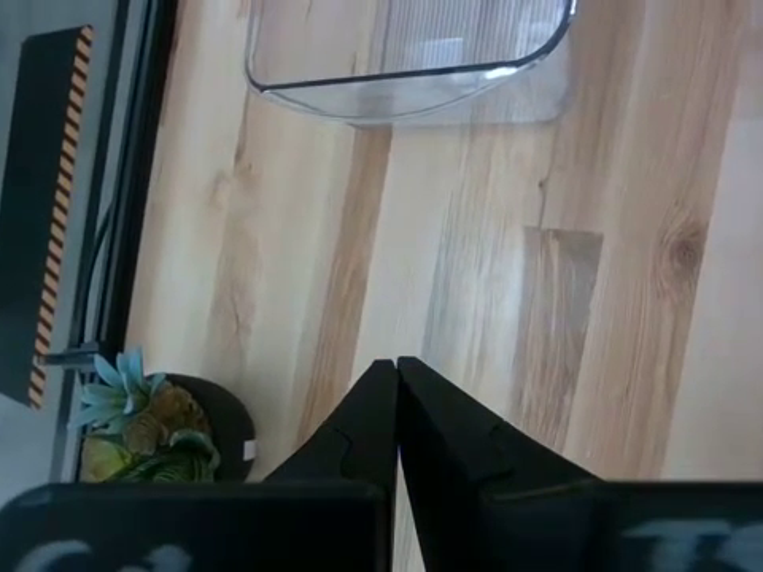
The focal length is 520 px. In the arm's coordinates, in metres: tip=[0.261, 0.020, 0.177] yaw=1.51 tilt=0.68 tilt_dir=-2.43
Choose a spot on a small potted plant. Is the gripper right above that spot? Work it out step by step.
Small potted plant: pixel (169, 426)
Where the gripper would land: (541, 363)
Error right in the image ≈ -0.188 m
Error up in the image ≈ -0.035 m
Image right, in the arm's axes = (cos(yaw), sin(yaw)) = (cos(1.51), sin(1.51)) = (0.061, 0.998)
Image up, in the arm's axes = (-sin(yaw), cos(yaw)) = (-0.998, 0.061)
Move = error right × image right + error up × image up = -0.188 × (0.061, 0.998) + (-0.035) × (-0.998, 0.061) = (0.023, -0.190) m
Goal = tip + move = (0.261, 0.020) + (0.023, -0.190) = (0.284, -0.170) m
Length of the move = √(0.023² + (-0.190)²) = 0.191 m
Lined up (within 0.02 m)? 0.191 ≥ 0.02, so no
